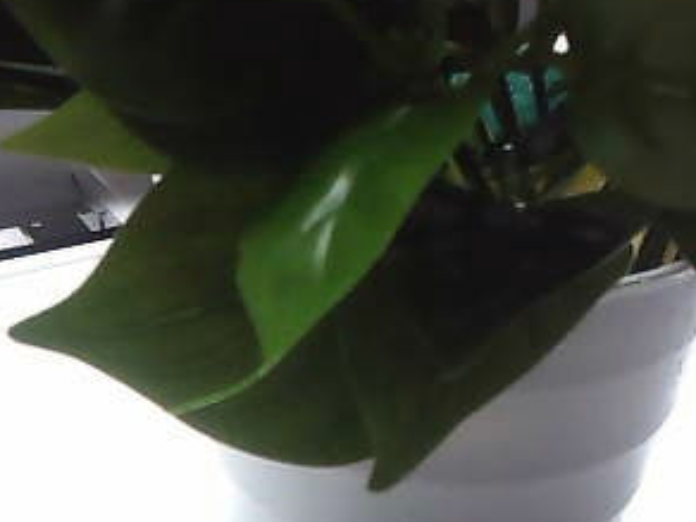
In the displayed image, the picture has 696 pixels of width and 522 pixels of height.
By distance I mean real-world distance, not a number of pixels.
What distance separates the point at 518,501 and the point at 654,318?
0.193 ft

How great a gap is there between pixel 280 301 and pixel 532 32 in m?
0.049

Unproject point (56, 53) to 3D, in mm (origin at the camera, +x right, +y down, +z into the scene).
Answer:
(-42, -30, 153)

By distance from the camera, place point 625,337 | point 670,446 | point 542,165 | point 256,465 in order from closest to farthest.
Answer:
1. point 542,165
2. point 625,337
3. point 256,465
4. point 670,446

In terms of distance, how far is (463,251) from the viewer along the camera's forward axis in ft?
0.554

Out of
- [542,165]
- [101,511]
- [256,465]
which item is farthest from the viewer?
[101,511]

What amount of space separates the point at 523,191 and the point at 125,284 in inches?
2.75

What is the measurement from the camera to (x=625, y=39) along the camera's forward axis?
125 millimetres

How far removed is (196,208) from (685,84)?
0.080m

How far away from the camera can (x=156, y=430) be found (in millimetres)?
403

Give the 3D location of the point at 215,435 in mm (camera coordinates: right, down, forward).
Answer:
(-21, 27, 168)

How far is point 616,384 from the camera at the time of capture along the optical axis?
0.255 m

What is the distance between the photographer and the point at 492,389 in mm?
144

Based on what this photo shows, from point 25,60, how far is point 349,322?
74 millimetres

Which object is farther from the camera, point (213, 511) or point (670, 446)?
point (670, 446)

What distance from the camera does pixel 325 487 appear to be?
270 mm

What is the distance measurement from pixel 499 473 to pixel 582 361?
0.121 ft

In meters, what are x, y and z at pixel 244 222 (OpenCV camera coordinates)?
(-0.016, -0.006, 0.169)

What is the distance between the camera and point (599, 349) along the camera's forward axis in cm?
24.6

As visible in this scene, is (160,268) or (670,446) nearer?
(160,268)

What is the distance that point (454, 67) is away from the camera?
0.555 ft

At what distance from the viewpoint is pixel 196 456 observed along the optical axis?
1.278ft

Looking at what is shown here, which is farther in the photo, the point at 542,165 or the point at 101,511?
the point at 101,511
